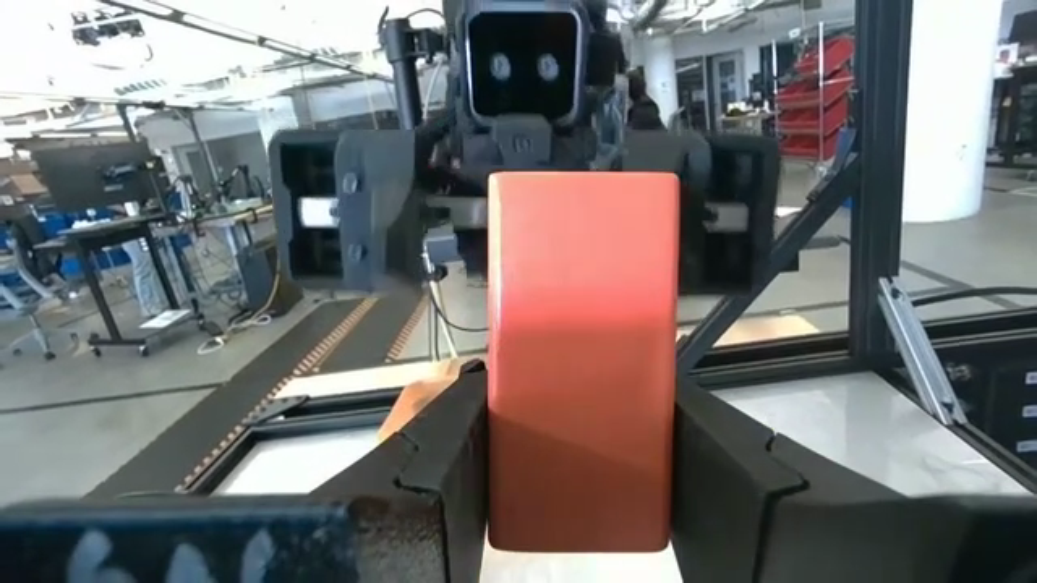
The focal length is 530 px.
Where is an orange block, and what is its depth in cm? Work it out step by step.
Pixel: (585, 225)
Edges: (579, 550), (584, 171)
Apparent size = sqrt((584 - 579)^2 + (550 - 171)^2) = 379 px
Actual size ≈ 6.1 cm
Distance = focal length * actual size / apparent size = 530 * 6.1 / 379 = 8.5 cm
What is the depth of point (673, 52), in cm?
431.5
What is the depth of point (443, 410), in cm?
8.3
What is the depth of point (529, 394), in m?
0.084
